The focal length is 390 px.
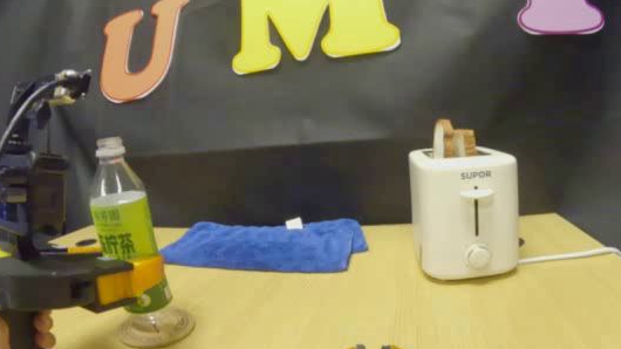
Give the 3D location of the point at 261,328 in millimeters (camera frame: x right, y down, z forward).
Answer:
(-59, 186, 370)

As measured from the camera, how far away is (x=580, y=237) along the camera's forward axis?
19.02 inches

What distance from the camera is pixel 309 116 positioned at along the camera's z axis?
0.721 meters

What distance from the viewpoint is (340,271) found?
51.8 centimetres

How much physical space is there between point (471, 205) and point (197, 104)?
2.122 feet

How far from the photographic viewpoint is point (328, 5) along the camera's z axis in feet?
2.237

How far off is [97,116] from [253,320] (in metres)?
0.877

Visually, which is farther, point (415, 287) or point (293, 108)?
point (293, 108)

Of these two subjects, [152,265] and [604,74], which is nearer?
[152,265]

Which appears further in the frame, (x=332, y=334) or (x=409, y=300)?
(x=409, y=300)

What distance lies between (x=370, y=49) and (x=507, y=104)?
277mm

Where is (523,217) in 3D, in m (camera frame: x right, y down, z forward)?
(0.409, 0.094, 0.634)

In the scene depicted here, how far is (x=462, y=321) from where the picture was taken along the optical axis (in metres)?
0.327

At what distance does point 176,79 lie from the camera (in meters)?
0.836

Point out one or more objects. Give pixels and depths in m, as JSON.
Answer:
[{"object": "bottle", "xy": [124, 223], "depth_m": 0.319}, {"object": "coaster", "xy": [177, 328], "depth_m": 0.364}, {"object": "blue cloth", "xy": [265, 244], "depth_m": 0.629}, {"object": "white toaster", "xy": [463, 213], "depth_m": 0.409}]

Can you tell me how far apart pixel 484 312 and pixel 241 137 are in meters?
0.602

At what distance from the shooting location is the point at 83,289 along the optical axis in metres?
0.242

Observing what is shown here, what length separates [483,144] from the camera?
0.612 metres
